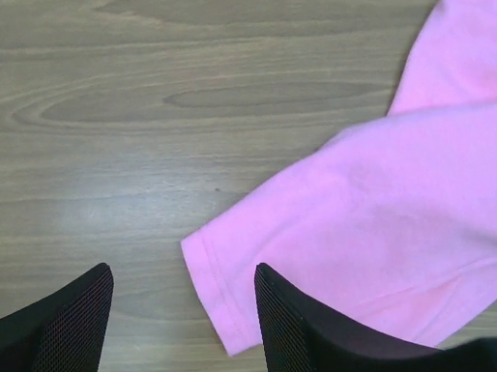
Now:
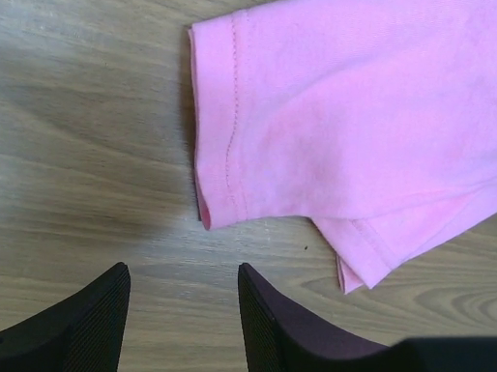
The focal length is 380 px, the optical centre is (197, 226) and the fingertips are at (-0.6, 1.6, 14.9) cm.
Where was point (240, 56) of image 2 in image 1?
[208, 249]
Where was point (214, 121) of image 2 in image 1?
[206, 289]
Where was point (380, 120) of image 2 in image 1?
[320, 255]
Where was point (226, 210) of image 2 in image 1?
[237, 340]
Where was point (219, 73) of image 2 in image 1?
[200, 262]
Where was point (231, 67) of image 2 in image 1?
[205, 256]
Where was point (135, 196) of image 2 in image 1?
[178, 344]
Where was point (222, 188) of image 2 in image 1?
[230, 326]
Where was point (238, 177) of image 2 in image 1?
[239, 316]
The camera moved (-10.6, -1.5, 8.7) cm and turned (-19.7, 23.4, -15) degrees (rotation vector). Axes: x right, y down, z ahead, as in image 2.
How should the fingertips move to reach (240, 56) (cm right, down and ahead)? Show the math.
Match in image 1: (208, 249)
Lens distortion: small
With the camera's turn undone = (208, 249) rotated by (19.7, -23.4, 15) degrees = (54, 91)
Disparity in x = 54 - 240 = -186 px
Pixels from centre = 54 - 197 = -143 px
Depth = (focal length * move right - pixels from centre * move ahead) / disparity = (380 * (-10.6) - (-143) * 8.7) / (-186) = (-4028 - (-1244.1)) / (-186) = -2783.9 / (-186) = 15.0 cm
Right of the camera = (x - centre x) * depth / focal length = (240 - 197) * 15.0 / 380 = 1.7 cm
Down from the camera = (y - centre y) * depth / focal length = (56 - 226) * 15.0 / 380 = -6.7 cm
From the fingertips = (right, down, depth) - fingertips = (1.7, -6.7, 15.0) - (-0.6, 1.6, 14.9) = (2.3, -8.3, 0.1) cm
Between the fingers? no
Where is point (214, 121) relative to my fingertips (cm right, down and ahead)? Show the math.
Match in image 1: (206, 289)
Lens distortion: small
With the camera's turn undone = (206, 289) rotated by (19.7, -23.4, 15) degrees = (43, 134)
Disparity in x = 43 - 214 = -171 px
Pixels from centre = 43 - 197 = -154 px
Depth = (focal length * move right - pixels from centre * move ahead) / disparity = (380 * (-10.6) - (-154) * 8.7) / (-171) = (-4028 - (-1339.8)) / (-171) = -2688.2 / (-171) = 15.7 cm
Right of the camera = (x - centre x) * depth / focal length = (214 - 197) * 15.7 / 380 = 0.7 cm
Down from the camera = (y - centre y) * depth / focal length = (121 - 226) * 15.7 / 380 = -4.3 cm
From the fingertips = (right, down, depth) - fingertips = (0.7, -4.3, 15.7) - (-0.6, 1.6, 14.9) = (1.3, -5.9, 0.8) cm
Between the fingers? no
